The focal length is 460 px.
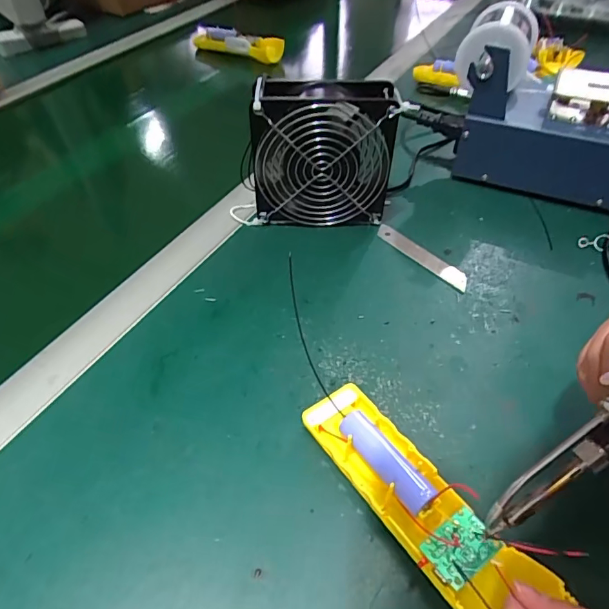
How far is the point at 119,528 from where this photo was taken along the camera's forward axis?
0.267 m

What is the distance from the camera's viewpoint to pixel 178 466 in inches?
11.46

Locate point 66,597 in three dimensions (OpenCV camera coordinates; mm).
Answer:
(-126, 155, 244)

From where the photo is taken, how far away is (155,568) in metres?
0.252

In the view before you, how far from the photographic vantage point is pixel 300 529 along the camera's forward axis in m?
0.264

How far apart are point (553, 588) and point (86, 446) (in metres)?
0.278

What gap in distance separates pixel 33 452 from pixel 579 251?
18.07 inches

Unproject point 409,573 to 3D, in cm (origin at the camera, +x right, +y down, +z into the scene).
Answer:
(5.7, 14.5, 24.8)

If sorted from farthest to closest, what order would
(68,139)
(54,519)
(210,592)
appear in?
1. (68,139)
2. (54,519)
3. (210,592)

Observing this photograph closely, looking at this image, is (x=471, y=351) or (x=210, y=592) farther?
(x=471, y=351)

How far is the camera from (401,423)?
30.8 cm

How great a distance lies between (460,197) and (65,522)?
43.2 cm

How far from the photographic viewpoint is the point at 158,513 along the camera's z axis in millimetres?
271

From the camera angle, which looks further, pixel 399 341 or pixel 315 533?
pixel 399 341

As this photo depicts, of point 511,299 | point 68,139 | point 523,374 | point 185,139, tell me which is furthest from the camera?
point 185,139

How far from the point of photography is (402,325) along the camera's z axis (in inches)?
14.27

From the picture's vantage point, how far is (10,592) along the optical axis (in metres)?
0.245

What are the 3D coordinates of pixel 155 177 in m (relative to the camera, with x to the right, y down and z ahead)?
(-0.456, -0.389, 1.408)

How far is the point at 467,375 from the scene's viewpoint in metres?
0.332

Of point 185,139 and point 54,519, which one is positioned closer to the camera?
point 54,519

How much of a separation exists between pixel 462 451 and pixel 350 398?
78 millimetres

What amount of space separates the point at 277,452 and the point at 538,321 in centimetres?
22.9

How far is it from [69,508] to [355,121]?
0.340 meters
